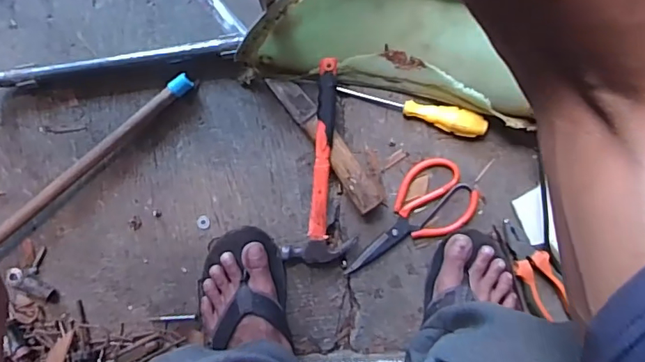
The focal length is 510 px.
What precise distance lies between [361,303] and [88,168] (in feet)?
1.34

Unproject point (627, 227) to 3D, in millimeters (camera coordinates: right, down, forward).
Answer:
(103, 16, 171)

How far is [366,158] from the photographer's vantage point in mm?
670

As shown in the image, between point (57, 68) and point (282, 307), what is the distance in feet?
1.38

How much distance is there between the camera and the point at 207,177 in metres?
0.68

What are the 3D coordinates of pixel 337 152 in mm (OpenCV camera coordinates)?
(19, -37, 643)

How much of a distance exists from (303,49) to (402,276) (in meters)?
0.33

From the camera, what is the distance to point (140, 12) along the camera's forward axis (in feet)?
2.18

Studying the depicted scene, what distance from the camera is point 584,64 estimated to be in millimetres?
180

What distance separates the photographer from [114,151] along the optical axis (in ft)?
2.22

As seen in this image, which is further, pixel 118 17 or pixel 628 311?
pixel 118 17

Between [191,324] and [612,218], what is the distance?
0.61 m

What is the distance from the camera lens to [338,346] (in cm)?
71.4

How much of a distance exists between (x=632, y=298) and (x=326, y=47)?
49.9cm

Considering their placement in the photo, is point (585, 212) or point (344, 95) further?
point (344, 95)

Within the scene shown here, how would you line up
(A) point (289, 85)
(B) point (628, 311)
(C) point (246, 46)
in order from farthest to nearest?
(A) point (289, 85)
(C) point (246, 46)
(B) point (628, 311)

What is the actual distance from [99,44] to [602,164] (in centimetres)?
64.6

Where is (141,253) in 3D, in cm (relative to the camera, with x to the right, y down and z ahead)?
(-24.7, 9.9, 69.0)

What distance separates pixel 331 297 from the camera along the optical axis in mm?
693

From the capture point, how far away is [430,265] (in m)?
0.68

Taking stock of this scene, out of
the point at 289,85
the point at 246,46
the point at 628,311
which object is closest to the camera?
the point at 628,311

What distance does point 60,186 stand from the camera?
2.209 ft

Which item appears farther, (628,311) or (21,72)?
(21,72)
